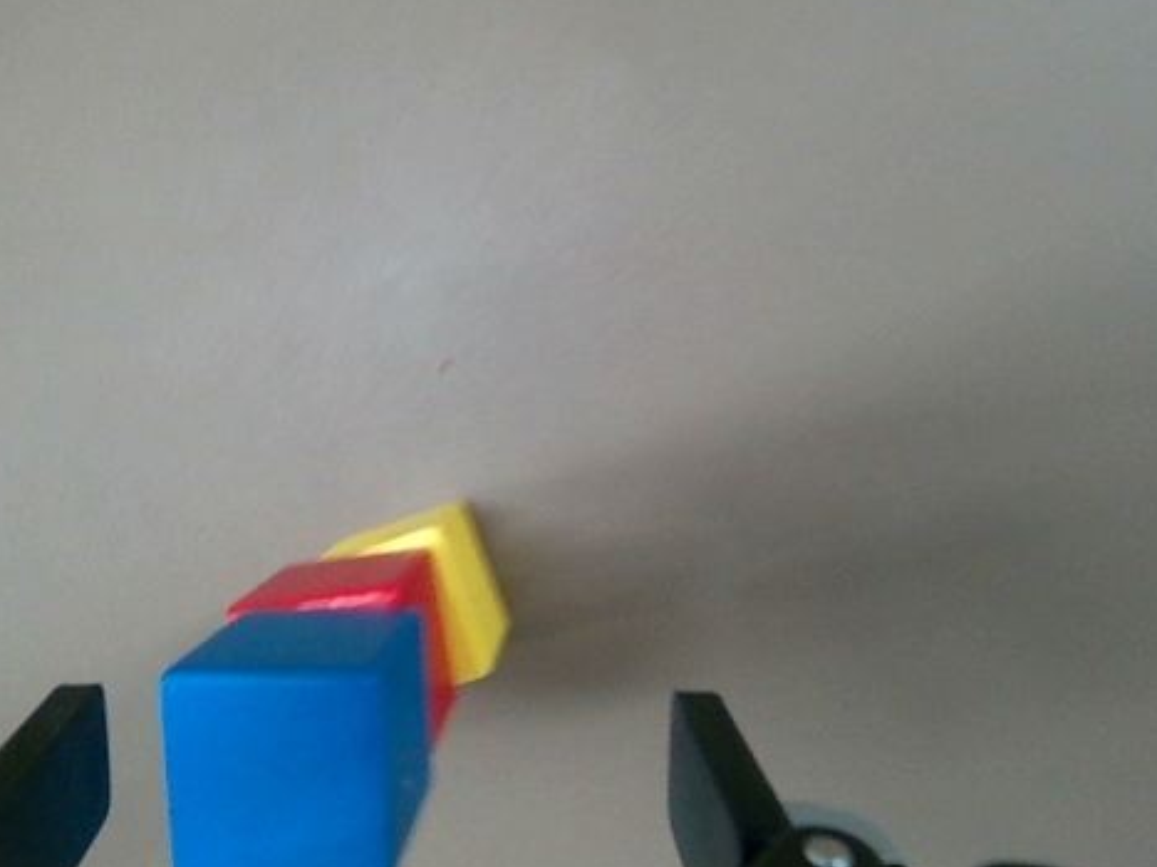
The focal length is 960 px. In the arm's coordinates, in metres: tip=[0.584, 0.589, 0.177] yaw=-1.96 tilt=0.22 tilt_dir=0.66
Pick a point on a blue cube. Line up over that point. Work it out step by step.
Blue cube: at (293, 781)
Where the gripper would land: (524, 531)
Error right in the picture ≈ -0.032 m
Error up in the picture ≈ -0.027 m
Picture right, in the arm's axes = (cos(yaw), sin(yaw)) = (cos(-1.96), sin(-1.96)) = (-0.379, -0.925)
Picture up, in the arm's axes = (-sin(yaw), cos(yaw)) = (0.925, -0.379)
Move = error right × picture right + error up × picture up = -0.032 × (-0.379, -0.925) + (-0.027) × (0.925, -0.379) = (-0.013, 0.040) m
Goal = tip + move = (0.584, 0.589) + (-0.013, 0.040) = (0.571, 0.629) m
Distance to move = √((-0.013)² + 0.040²) = 0.042 m
Lined up to begin with (within 0.02 m)? 0.042 ≥ 0.02, so no
